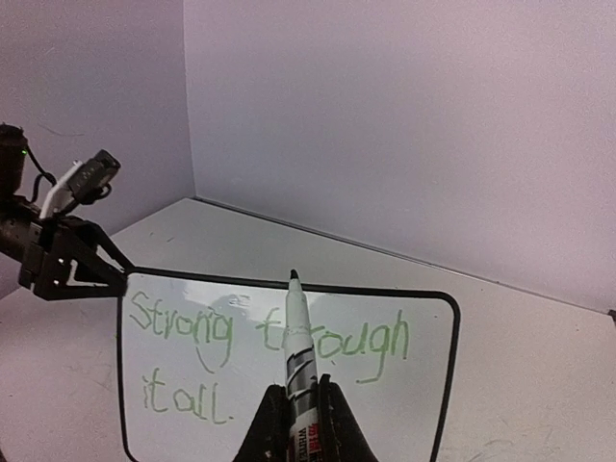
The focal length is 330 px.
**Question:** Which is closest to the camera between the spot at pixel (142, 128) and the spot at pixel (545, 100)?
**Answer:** the spot at pixel (545, 100)

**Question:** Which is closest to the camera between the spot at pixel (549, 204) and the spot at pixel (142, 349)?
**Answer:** the spot at pixel (142, 349)

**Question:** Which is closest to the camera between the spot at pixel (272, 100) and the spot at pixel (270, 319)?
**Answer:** the spot at pixel (270, 319)

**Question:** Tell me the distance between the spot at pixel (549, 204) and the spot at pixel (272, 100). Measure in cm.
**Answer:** 61.5 centimetres

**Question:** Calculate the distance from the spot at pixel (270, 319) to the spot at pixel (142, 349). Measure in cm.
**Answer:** 12.6 centimetres

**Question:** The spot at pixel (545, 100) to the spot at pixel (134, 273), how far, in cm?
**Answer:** 64.7 centimetres

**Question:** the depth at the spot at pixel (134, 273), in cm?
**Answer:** 27.6 centimetres

